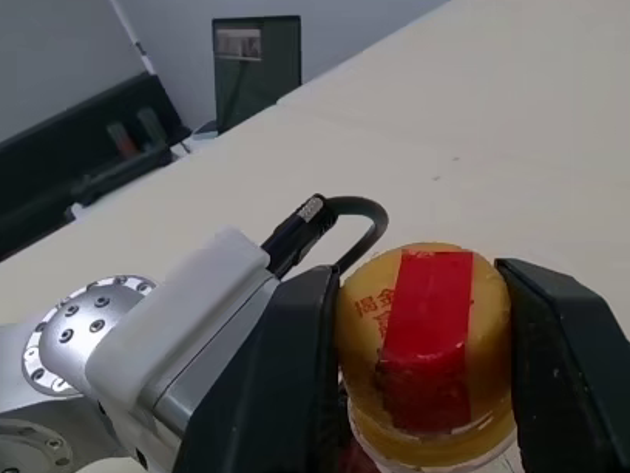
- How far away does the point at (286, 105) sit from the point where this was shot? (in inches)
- approximately 30.1 inches
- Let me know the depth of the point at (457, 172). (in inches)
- approximately 18.3 inches
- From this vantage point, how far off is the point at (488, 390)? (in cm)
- approximately 8.5 centimetres
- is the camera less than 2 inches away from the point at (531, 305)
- no
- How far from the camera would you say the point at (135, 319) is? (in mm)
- approximately 136 millimetres
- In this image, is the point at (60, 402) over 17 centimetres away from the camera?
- yes
